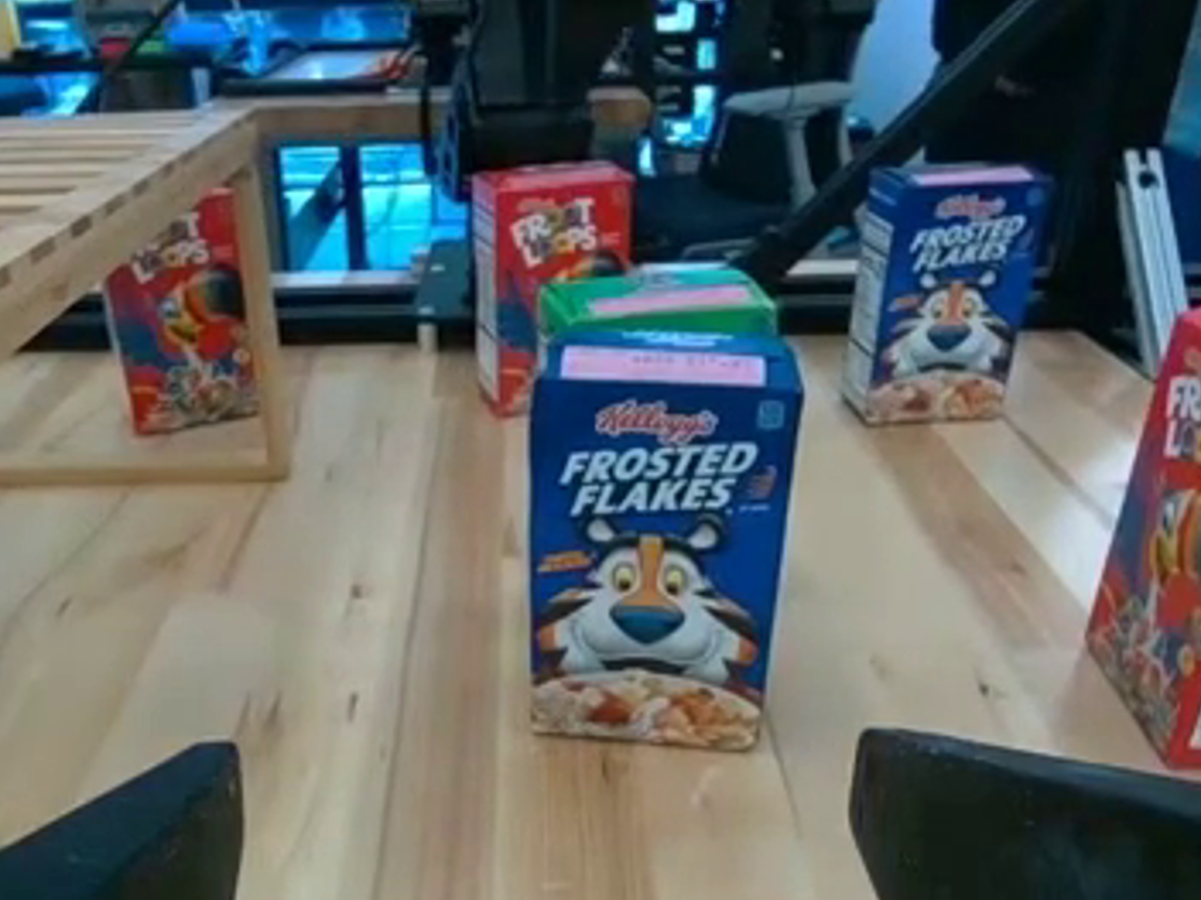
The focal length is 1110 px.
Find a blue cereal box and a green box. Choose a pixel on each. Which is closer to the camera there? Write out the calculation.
Blue cereal box: pixel (662, 412), depth: about 31.4 cm
Green box: pixel (699, 299), depth: about 36.4 cm
Comparison: 31.4 < 36.4
Closer to the camera: blue cereal box
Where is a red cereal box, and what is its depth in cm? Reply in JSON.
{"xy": [176, 306], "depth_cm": 59.8}
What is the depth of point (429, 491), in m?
0.550
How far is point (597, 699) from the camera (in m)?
0.366
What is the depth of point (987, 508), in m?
0.514
